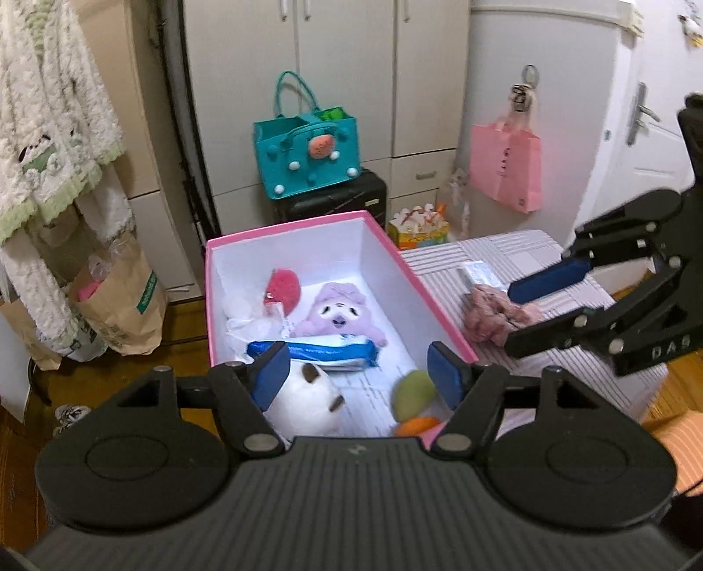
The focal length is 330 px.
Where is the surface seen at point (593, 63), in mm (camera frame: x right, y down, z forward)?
(682, -594, 600)

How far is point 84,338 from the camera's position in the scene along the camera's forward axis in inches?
32.44

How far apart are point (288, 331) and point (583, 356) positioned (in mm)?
401

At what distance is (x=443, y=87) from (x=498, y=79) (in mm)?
229

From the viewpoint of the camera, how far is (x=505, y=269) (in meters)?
0.51

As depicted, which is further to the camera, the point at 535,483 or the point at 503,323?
the point at 503,323

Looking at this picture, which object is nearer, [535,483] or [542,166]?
[535,483]

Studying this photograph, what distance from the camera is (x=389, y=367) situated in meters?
0.36

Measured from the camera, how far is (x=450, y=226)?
56.62 inches

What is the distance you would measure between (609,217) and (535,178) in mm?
918

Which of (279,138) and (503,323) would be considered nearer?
(503,323)

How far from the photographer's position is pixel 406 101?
110.1 centimetres

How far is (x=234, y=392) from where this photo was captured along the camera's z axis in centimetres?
8.4

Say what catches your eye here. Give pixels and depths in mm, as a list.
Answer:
- teal felt bag (307, 149): 871 mm
- open pink box (285, 228): 394 mm
- red pompom (283, 287): 398 mm
- striped table (505, 250): 545 mm
- blue-and-white tissue pack (316, 351): 298 mm
- purple plush (338, 312): 379 mm

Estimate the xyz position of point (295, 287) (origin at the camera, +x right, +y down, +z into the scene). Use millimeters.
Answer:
(-76, 21, 413)

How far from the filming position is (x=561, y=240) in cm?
95.7

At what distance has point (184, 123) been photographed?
0.97 m

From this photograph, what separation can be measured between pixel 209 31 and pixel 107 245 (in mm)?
758
